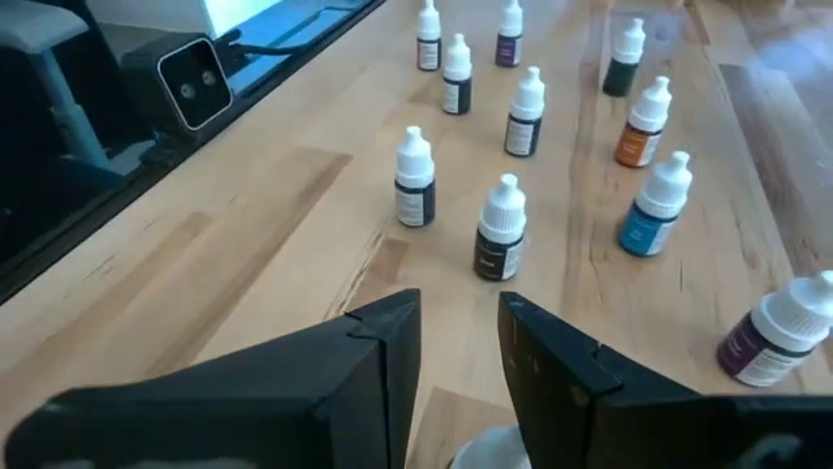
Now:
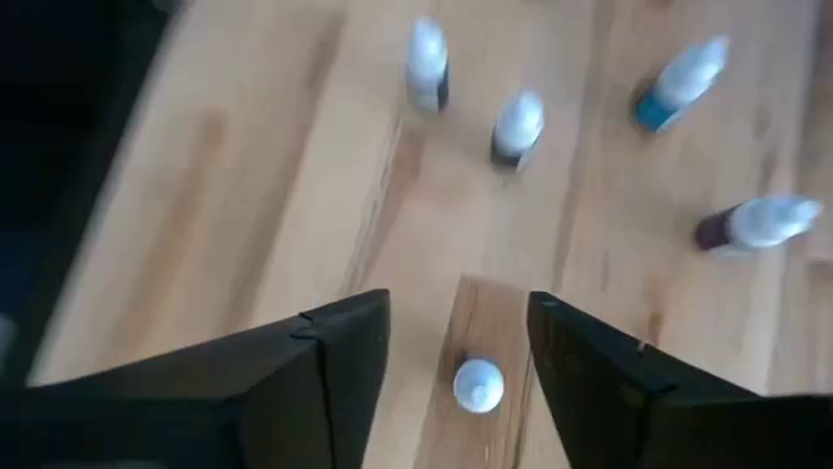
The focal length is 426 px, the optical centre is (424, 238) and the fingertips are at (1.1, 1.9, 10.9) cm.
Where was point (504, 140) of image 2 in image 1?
[486, 237]
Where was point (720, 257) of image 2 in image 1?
[755, 382]
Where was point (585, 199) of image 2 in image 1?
[579, 313]
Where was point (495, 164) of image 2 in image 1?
[479, 274]
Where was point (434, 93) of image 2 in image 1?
[420, 202]
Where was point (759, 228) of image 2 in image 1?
[791, 316]
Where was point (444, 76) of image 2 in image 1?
[430, 188]
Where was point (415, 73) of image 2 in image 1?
[402, 176]
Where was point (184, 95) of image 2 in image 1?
[180, 200]
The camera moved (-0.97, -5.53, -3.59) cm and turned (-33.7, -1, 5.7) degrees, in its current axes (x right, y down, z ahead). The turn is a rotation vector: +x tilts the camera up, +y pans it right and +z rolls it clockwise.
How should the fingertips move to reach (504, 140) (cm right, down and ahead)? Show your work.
Match in image 1: (486, 237)
Lens distortion: small
Corrected for the turn = (486, 237) rotated by (33.7, 1, -5.7) degrees = (493, -56)
Shift in y = -56 - 140 = -196 px
Pixels from centre = -56 - 238 = -294 px
Depth = (focal length * move down - pixels from centre * move ahead) / shift = (426 * (-5.53) - (-294) * (-3.59)) / (-196) = (-2355.78 - 1055.46) / (-196) = -3411.24 / (-196) = 17.4 cm
Right of the camera = (x - centre x) * depth / focal length = (504 - 424) * 17.4 / 426 = 3.3 cm
Down from the camera = (y - centre y) * depth / focal length = (140 - 238) * 17.4 / 426 = -4.0 cm
Offset = (right, down, depth) - fingertips = (3.3, -4.0, 17.4) - (1.1, 1.9, 10.9) = (2.2, -5.9, 6.5) cm
Between the fingers? no
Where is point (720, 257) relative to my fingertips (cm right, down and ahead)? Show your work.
Match in image 1: (755, 382)
Lens distortion: small
Corrected for the turn = (755, 382) rotated by (33.7, 1, -5.7) degrees = (768, 89)
Shift in y = 89 - 257 = -168 px
Pixels from centre = 89 - 238 = -149 px
Depth = (focal length * move down - pixels from centre * move ahead) / shift = (426 * (-5.53) - (-149) * (-3.59)) / (-168) = (-2355.78 - 534.91) / (-168) = -2890.69 / (-168) = 17.2 cm
Right of the camera ≈ 12.1 cm
Down from the camera ≈ 0.8 cm
Offset = (right, down, depth) - fingertips = (12.1, 0.8, 17.2) - (1.1, 1.9, 10.9) = (11.0, -1.1, 6.3) cm
Between the fingers? no
